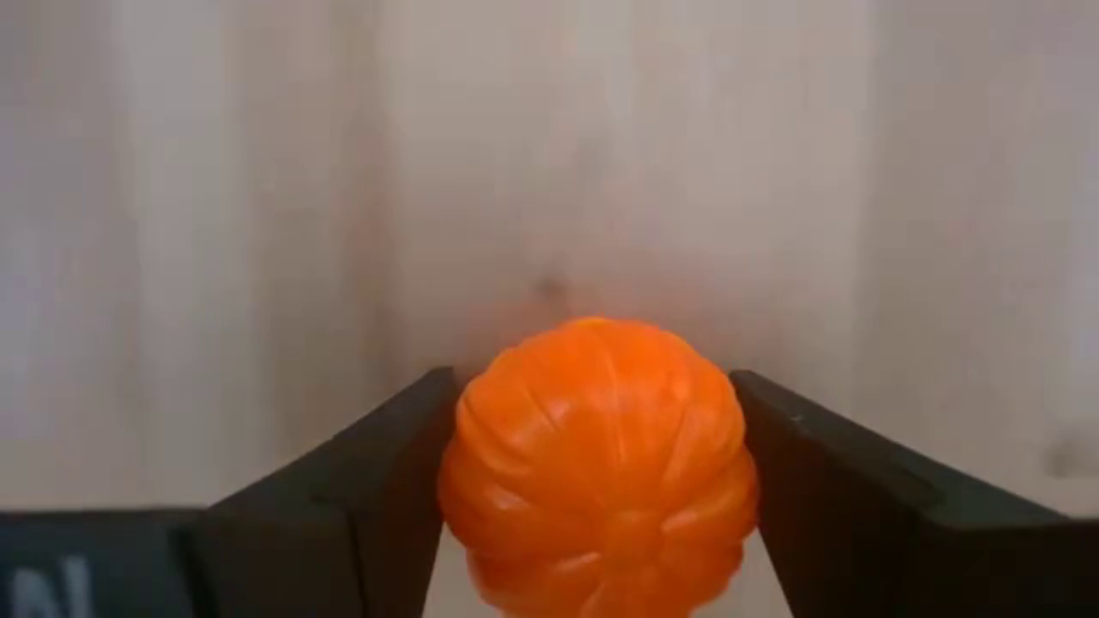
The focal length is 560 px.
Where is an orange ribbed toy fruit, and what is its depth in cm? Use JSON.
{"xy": [601, 490], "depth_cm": 7.5}
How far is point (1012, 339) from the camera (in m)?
0.12
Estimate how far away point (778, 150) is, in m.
0.11
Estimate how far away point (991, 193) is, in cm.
11.8
